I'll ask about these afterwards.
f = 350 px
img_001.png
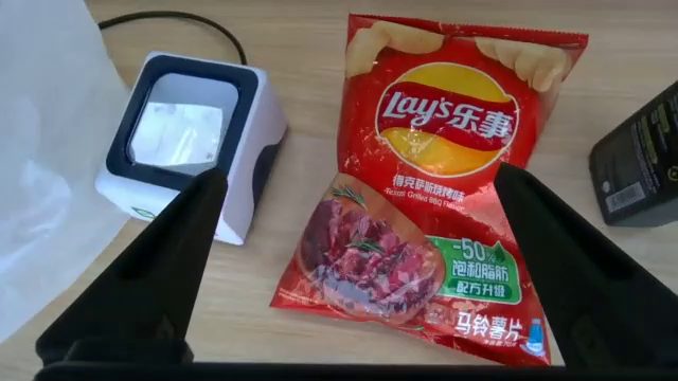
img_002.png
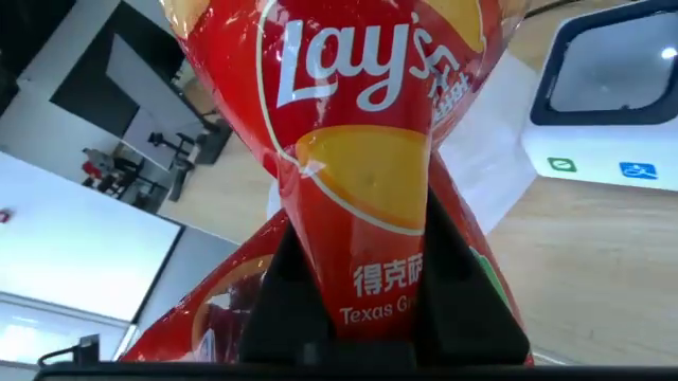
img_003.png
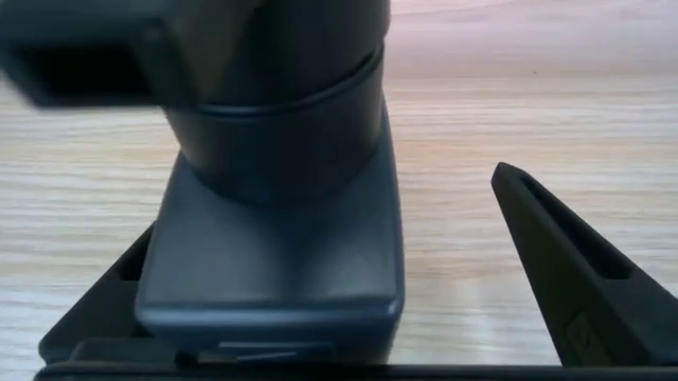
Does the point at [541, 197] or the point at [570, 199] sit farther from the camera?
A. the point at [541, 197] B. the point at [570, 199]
B
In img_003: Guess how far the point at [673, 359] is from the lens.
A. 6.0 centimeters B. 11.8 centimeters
A
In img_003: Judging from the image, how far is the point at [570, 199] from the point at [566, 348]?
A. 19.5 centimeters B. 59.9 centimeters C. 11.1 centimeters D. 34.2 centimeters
C
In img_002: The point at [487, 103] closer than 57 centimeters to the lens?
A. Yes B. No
A
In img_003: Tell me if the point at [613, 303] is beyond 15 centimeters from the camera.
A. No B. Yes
A
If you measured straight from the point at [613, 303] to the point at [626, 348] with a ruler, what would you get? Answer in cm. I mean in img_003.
0.9 centimeters
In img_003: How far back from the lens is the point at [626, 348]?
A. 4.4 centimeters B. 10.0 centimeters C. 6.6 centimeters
C
